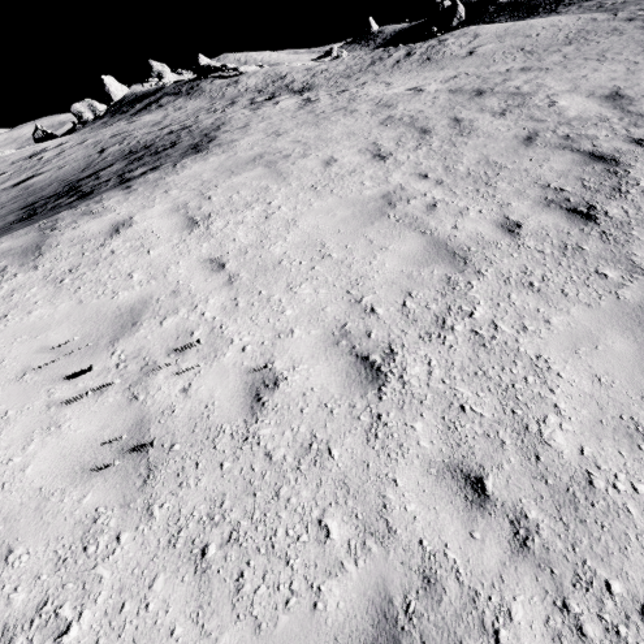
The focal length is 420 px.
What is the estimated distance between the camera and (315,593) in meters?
2.82

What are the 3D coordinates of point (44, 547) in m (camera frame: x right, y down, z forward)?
(-1.99, 1.61, 3.30)

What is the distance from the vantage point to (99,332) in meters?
4.95

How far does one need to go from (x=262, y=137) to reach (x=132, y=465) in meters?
9.78

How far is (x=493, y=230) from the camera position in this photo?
18.5 feet

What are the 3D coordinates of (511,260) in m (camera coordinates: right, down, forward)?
(2.39, -0.78, 5.02)

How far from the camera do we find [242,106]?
68.4 feet

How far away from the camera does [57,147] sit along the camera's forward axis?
2111 cm

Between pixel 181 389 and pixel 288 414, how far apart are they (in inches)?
46.0

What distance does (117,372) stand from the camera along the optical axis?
4491mm

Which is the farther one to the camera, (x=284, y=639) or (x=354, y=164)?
(x=354, y=164)

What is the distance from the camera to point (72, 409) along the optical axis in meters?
4.19

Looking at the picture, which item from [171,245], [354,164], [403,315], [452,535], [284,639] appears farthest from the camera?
[354,164]

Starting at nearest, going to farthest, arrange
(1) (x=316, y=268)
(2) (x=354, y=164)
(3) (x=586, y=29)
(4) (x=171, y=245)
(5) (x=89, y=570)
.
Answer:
(5) (x=89, y=570)
(1) (x=316, y=268)
(4) (x=171, y=245)
(2) (x=354, y=164)
(3) (x=586, y=29)

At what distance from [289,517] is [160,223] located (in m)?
5.24

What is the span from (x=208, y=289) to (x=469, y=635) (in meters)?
4.34

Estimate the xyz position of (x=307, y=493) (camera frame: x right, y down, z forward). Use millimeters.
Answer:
(-96, 1292, 3301)

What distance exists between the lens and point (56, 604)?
3035mm

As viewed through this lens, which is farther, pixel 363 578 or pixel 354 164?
pixel 354 164

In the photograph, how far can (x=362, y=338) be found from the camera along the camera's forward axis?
4.42 m

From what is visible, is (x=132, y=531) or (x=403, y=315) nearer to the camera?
(x=132, y=531)

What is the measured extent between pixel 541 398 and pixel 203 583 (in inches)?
116

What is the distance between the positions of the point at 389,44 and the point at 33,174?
2662 inches
